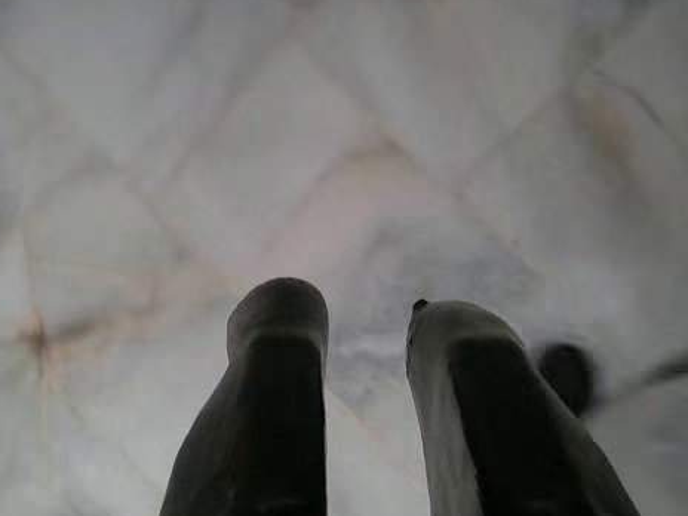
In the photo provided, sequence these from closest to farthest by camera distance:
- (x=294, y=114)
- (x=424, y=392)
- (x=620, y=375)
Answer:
1. (x=424, y=392)
2. (x=620, y=375)
3. (x=294, y=114)

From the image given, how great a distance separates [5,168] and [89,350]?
28.1 cm

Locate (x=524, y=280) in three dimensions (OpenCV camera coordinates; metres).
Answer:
(0.190, 0.024, 0.648)

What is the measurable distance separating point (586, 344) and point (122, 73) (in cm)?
64.7

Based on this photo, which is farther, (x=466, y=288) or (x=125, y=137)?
(x=125, y=137)

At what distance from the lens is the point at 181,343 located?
2.317 ft

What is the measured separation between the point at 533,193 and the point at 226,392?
62.5cm

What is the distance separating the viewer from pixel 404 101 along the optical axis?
681 mm

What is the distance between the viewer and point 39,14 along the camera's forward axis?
0.812m

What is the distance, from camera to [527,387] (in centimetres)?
7.1

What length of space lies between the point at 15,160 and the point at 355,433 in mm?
567

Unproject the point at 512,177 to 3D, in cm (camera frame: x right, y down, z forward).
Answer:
(18.0, -8.7, 65.7)

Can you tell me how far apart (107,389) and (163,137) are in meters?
0.315

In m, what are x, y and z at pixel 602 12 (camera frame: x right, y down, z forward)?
(0.277, -0.263, 0.656)

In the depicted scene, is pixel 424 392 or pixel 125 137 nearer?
pixel 424 392

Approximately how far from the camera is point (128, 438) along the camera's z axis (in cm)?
70.8

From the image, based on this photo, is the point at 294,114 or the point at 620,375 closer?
the point at 620,375

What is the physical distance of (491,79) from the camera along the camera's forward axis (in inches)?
26.26

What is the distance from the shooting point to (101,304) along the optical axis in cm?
72.7

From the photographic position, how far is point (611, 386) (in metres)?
0.625

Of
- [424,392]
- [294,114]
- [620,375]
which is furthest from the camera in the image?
[294,114]

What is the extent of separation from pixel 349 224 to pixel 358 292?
77 mm

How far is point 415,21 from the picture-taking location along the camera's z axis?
68.5cm
